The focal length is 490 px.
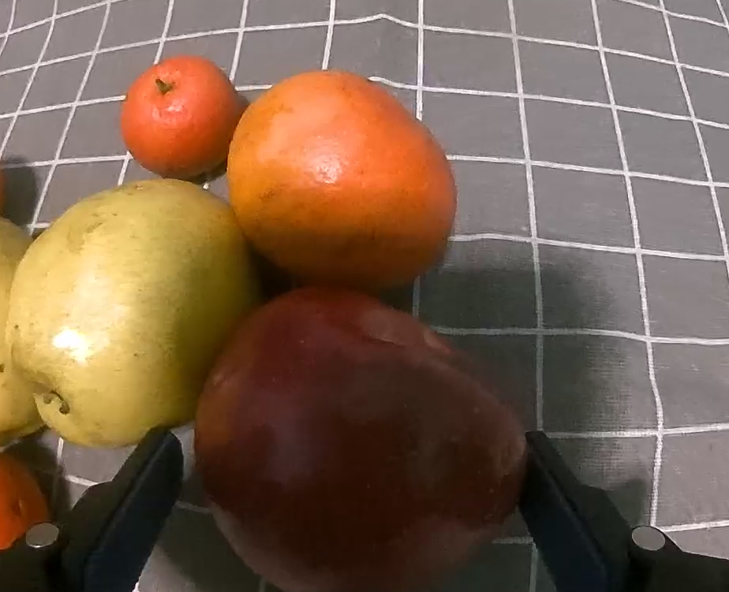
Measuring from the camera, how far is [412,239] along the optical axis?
4.54 inches

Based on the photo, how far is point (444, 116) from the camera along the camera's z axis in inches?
6.85

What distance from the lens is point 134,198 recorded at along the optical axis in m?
0.107

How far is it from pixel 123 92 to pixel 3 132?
0.243ft

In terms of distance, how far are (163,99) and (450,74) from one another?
109 millimetres

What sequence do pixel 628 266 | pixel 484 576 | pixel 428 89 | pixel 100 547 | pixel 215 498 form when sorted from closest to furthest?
pixel 100 547 < pixel 215 498 < pixel 484 576 < pixel 628 266 < pixel 428 89

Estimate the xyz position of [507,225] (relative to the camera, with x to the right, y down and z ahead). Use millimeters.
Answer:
(49, -24, 159)

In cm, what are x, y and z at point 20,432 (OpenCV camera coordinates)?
(-10.8, 4.2, 12.1)

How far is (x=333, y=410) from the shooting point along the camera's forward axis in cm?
7.6

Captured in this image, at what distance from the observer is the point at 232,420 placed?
0.084 metres

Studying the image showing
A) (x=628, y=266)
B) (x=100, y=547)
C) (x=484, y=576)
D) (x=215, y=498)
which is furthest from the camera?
(x=628, y=266)

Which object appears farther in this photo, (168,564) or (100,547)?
(168,564)

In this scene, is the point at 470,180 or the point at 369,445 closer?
the point at 369,445

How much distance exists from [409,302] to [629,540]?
3.90 inches

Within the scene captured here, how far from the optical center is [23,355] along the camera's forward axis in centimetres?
9.2

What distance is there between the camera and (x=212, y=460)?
0.283ft

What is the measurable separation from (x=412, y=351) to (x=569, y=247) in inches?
3.72

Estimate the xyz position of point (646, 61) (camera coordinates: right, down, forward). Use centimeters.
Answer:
(12.7, -10.5, 17.3)

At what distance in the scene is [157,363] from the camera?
9.9 cm

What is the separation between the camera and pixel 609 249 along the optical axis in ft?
0.503

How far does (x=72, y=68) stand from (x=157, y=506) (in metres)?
0.218

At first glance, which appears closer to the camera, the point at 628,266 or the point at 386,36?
the point at 628,266

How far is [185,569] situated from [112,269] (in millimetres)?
93
